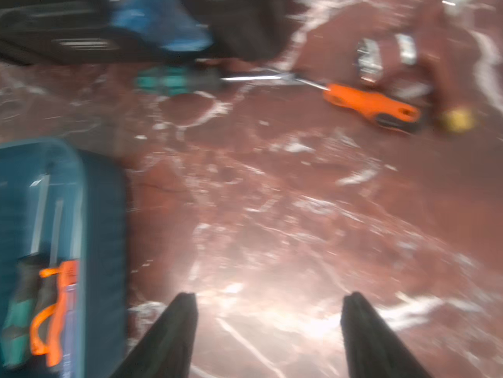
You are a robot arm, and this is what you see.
With the picture turned half a revolution, where would the gripper lie relative to the orange handle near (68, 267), right or left? left
To find the orange-handled screwdriver near (390, 114) in the image after spotting the orange handle, should I look left or right? right
Suppose a coordinate system puts the green screwdriver near (14, 335) at a lower x than the orange-handled screwdriver near (390, 114). Toward which image side, left or right, does x increase? right
